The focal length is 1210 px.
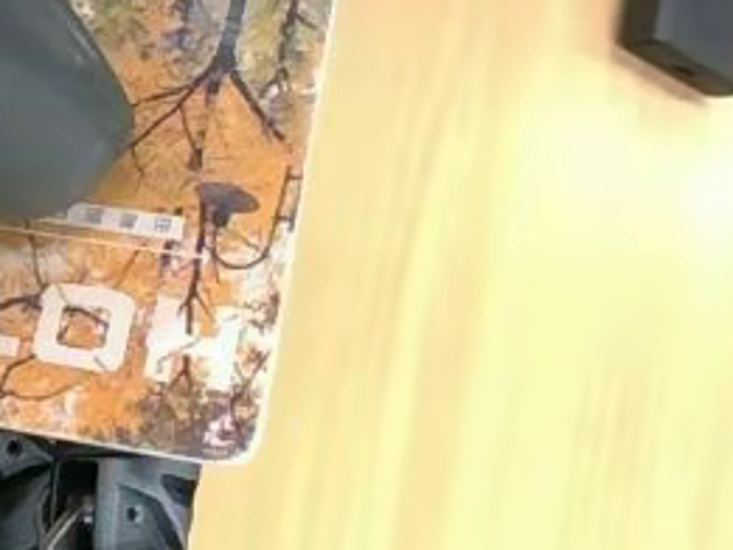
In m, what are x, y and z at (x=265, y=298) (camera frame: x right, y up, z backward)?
(-0.011, -0.002, -0.126)

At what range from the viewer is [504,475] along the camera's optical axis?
0.368 metres

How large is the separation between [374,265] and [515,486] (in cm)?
8.6

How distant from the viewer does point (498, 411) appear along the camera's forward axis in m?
0.366

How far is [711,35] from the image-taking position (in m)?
0.405

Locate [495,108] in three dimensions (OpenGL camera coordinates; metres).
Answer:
(0.034, 0.047, -0.363)

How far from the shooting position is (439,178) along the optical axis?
0.348m

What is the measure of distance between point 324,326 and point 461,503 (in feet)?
0.240

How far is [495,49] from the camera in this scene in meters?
0.362

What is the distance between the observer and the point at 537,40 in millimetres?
374

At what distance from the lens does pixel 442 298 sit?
350mm

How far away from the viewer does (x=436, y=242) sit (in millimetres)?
348
